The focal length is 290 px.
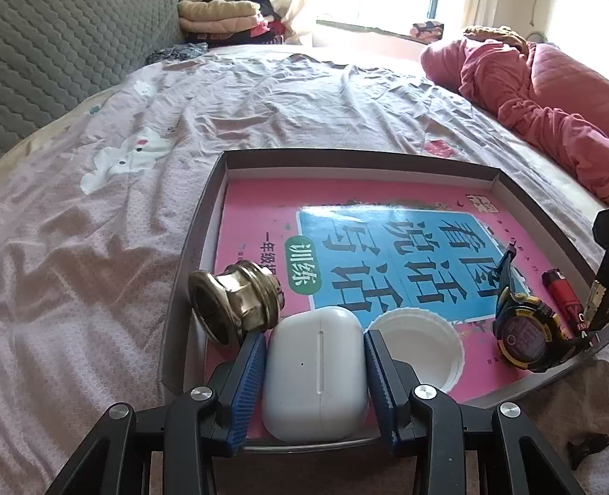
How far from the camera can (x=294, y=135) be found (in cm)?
35.1

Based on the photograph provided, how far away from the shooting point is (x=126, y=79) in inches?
19.85

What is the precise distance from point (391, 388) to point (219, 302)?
0.246 ft

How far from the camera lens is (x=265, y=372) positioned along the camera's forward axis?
0.108 metres

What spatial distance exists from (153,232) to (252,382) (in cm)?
14.7

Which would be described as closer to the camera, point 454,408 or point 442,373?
point 454,408

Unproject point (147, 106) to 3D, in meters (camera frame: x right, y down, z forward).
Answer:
(-0.271, -0.244, 0.399)

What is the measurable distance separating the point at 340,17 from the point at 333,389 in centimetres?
352.0

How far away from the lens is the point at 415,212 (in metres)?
0.235

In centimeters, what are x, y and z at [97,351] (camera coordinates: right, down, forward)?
(-12.1, 5.7, 12.6)

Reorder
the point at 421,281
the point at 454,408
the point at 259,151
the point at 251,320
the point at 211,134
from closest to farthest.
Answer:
the point at 454,408 → the point at 251,320 → the point at 421,281 → the point at 259,151 → the point at 211,134

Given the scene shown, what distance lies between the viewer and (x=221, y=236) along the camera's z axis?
0.197m

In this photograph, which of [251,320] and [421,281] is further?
[421,281]

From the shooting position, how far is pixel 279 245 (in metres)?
0.195

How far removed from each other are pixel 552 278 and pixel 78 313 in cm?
35.8

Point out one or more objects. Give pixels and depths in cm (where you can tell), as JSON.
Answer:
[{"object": "wrinkled pinkish sheet", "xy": [65, 271]}, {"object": "bed", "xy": [275, 98], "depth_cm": 44.9}]

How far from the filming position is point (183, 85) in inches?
19.93

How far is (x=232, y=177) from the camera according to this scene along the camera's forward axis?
0.249 metres
